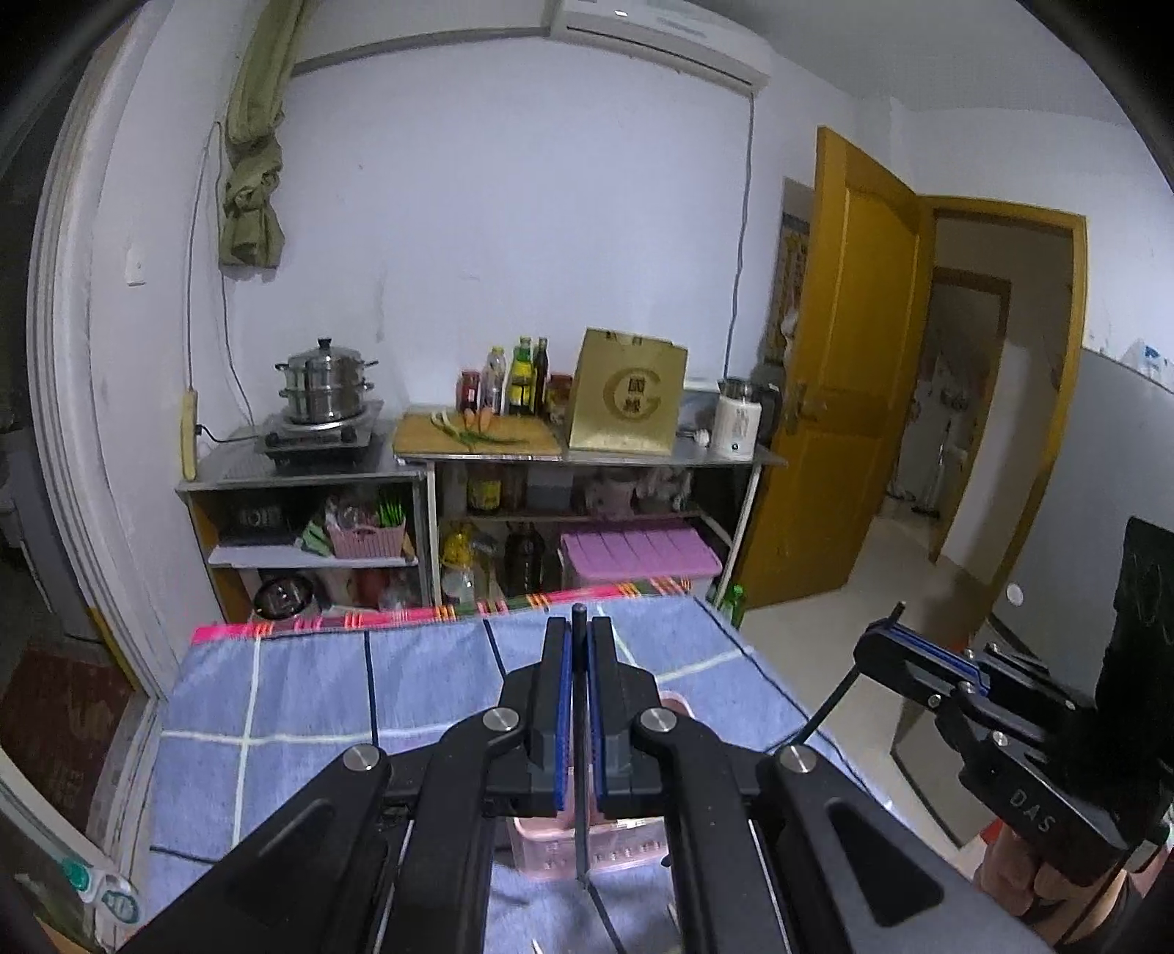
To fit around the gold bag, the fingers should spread 11.7 inches.
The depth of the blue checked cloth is 14.9 inches.
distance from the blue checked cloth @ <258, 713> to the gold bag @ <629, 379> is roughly 42.1 inches
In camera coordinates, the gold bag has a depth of 44.6 inches.
